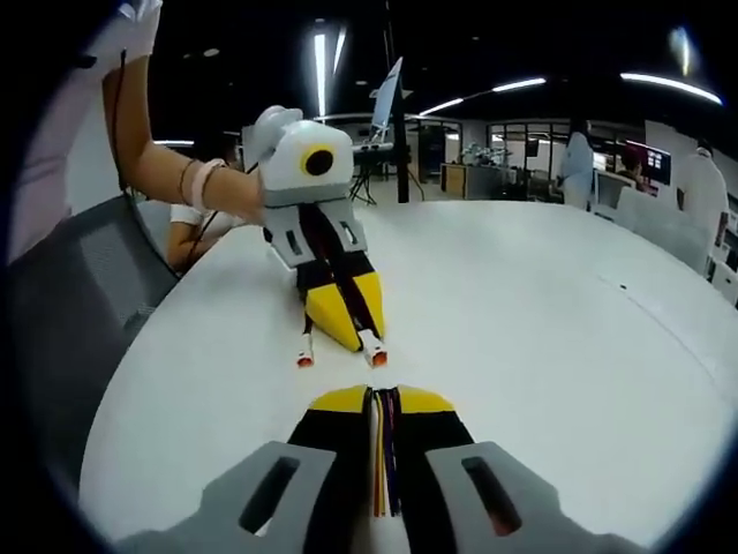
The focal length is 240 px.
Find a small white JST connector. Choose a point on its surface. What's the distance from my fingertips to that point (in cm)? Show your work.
Where the fingertips would meet: pixel (396, 377), depth ≈ 12.8 cm
Small white JST connector: pixel (375, 352), depth ≈ 15.4 cm
Forward = object depth - fingertip depth = 15.4 - 12.8 = 2.6 cm
Right of the fingertips ≈ -1.2 cm
Down from the fingertips ≈ -0.7 cm
Straight-line distance = √(forward² + right² + down²) = √(2.6² + (-1.2)² + (-0.7)²) = 2.9 cm
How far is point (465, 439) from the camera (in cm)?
6.4
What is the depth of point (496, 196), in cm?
438.7
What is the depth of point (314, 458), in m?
0.053
